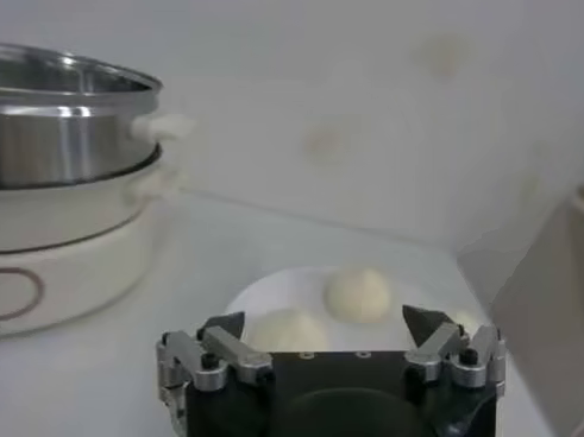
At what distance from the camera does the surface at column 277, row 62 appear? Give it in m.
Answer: 0.616 m
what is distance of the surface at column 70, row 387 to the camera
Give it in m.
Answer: 0.326 m
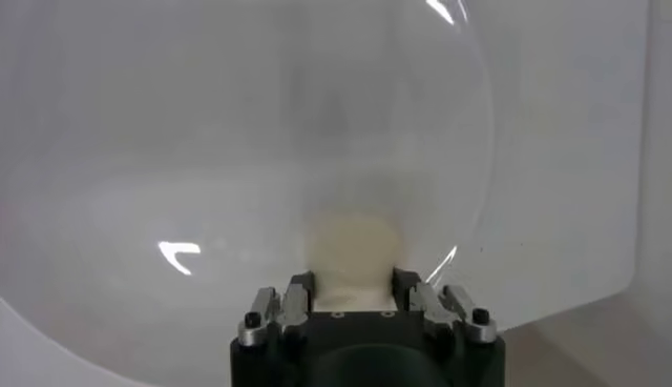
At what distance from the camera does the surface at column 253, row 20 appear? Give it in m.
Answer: 0.207 m
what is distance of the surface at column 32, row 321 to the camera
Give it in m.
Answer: 0.194 m
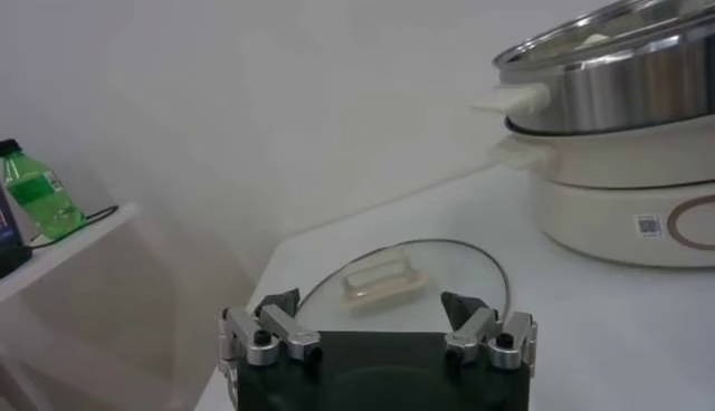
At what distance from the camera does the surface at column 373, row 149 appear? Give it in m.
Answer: 0.722 m
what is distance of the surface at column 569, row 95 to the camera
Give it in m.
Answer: 0.320 m
